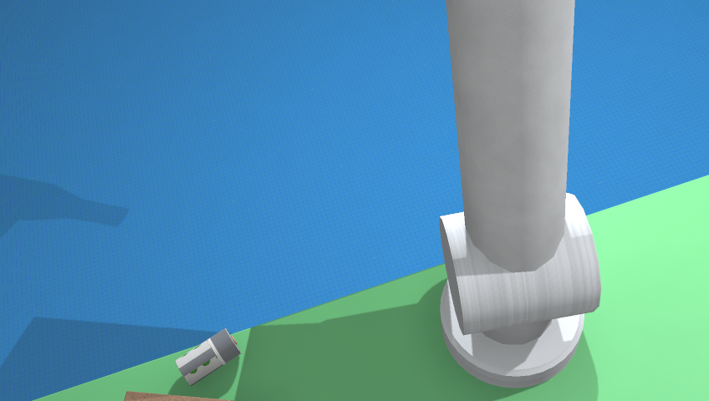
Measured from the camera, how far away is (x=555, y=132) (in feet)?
1.36

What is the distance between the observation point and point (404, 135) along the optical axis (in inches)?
61.32

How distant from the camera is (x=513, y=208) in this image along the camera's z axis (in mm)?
448

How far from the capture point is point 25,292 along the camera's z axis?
146.9cm

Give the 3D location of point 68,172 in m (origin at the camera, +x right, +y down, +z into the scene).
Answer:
(-0.642, -0.063, 1.631)

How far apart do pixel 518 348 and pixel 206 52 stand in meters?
1.40

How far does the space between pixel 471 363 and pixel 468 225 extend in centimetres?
14.1

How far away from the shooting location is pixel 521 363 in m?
0.56

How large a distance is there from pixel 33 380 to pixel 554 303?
1.16 meters

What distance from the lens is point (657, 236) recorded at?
64.6cm

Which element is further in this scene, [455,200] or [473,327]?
[455,200]

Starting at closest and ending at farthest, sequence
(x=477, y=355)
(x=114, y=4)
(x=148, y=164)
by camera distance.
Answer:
(x=477, y=355) → (x=148, y=164) → (x=114, y=4)

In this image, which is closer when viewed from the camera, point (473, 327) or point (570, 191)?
point (473, 327)

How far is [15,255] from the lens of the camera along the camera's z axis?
4.999 ft

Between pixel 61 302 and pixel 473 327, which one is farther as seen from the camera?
pixel 61 302

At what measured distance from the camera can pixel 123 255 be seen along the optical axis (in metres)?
1.49

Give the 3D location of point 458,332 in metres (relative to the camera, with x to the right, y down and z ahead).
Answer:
(0.084, 0.107, 0.585)

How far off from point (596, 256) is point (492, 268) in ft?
0.23

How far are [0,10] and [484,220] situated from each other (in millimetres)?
1924

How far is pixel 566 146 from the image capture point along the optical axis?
17.16 inches

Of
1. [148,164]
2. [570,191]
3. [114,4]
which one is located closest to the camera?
[570,191]

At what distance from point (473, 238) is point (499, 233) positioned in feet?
0.09

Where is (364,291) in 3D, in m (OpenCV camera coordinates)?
(0.009, 0.082, 0.656)
